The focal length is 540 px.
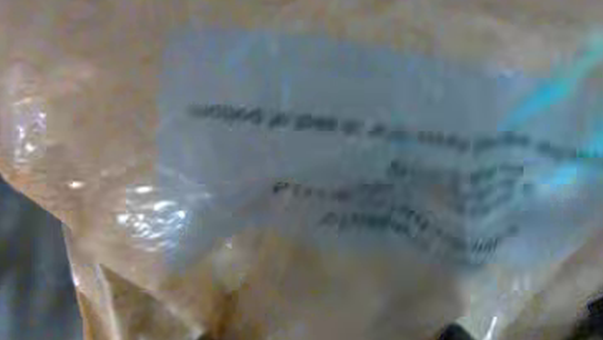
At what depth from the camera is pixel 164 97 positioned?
9.8 cm

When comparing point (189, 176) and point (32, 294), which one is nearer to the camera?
point (189, 176)

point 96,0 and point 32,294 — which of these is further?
point 32,294

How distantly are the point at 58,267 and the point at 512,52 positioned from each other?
107 millimetres

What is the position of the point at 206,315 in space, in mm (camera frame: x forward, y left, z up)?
(101, 17, -27)

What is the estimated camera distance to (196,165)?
98mm

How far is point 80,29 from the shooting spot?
0.10 metres

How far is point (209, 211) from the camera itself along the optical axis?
9.9 cm

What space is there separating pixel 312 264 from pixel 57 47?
6.0cm

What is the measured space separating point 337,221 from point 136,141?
0.127ft

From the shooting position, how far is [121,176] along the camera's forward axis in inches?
3.91

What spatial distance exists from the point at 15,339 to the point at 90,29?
7.7cm

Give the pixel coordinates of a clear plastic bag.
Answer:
[355, 113]

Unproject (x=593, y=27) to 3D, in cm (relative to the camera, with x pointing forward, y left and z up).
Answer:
(9.5, -5.4, 2.6)

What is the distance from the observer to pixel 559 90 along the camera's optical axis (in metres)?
0.10

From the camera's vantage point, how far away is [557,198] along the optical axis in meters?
0.10

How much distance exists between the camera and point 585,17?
95 millimetres

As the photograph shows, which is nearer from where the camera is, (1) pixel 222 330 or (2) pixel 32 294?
(1) pixel 222 330
